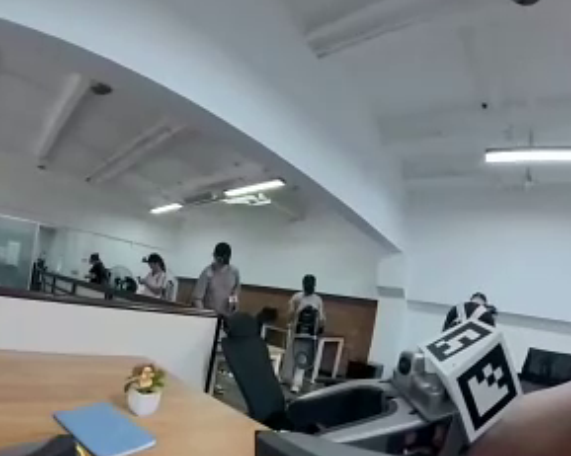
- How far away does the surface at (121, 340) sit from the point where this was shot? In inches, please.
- 44.7 in
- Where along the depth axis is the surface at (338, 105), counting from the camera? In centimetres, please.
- 317.9 cm
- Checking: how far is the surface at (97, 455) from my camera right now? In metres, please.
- 0.376 m
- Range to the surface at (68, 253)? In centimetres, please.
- 499.9 cm
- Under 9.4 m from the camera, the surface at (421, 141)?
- yep
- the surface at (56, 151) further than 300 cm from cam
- yep
